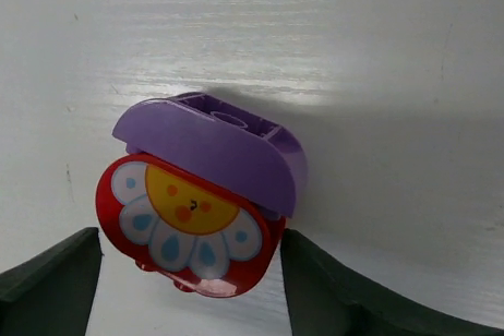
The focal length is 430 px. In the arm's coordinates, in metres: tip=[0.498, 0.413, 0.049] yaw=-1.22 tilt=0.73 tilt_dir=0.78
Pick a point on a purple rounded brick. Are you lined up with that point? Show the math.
Purple rounded brick: at (213, 144)
Where the gripper would land if lowered vertically: (188, 239)
Error right in the picture: about 0.014 m
Error up in the picture: about 0.035 m
Picture right, in the arm's axes = (cos(yaw), sin(yaw)) = (cos(-1.22), sin(-1.22)) = (0.344, -0.939)
Picture up, in the arm's axes = (-sin(yaw), cos(yaw)) = (0.939, 0.344)
Move = error right * picture right + error up * picture up = 0.014 * (0.344, -0.939) + 0.035 * (0.939, 0.344) = (0.038, -0.001) m
New position = tip + move = (0.498, 0.413) + (0.038, -0.001) = (0.536, 0.412) m
Length of the move = sqrt(0.038^2 + (-0.001)^2) = 0.038 m
Lined up (within 0.02 m)? 0.038 >= 0.02, so no
